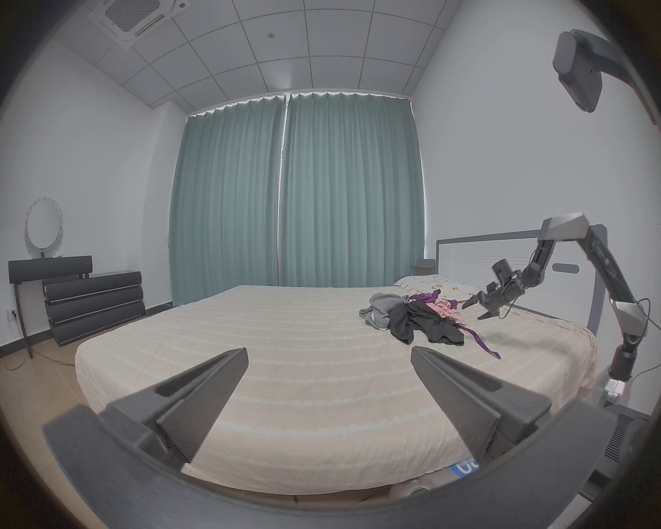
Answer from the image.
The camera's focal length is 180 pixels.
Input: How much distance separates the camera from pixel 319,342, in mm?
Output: approx. 597 mm
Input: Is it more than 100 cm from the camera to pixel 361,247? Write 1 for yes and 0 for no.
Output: 1
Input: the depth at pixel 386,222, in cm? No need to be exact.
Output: approx. 194 cm
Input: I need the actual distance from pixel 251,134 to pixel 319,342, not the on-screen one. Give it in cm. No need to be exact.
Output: approx. 249 cm
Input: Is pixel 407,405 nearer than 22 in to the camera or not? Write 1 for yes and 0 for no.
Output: 1
